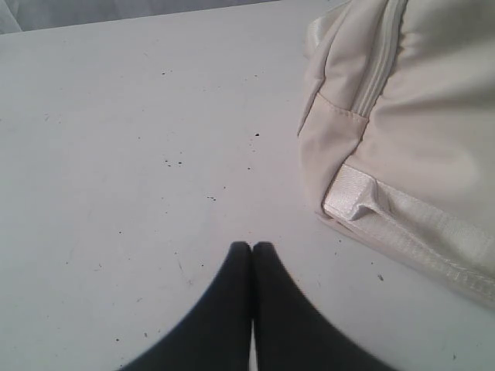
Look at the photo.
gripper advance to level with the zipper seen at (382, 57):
0.158 m
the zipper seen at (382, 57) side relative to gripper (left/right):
right
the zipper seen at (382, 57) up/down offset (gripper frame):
up 0.052 m
